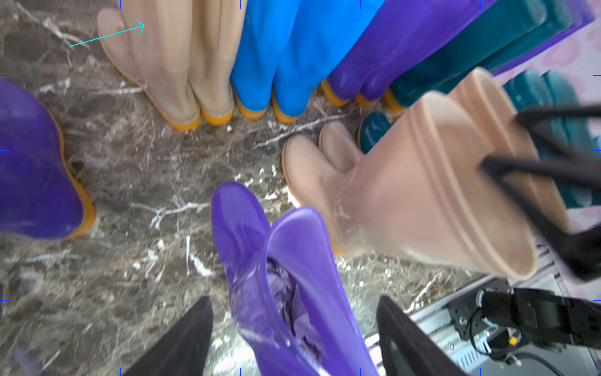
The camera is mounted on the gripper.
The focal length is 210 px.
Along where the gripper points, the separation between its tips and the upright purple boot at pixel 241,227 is 19.6 cm.
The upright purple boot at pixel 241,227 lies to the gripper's left.
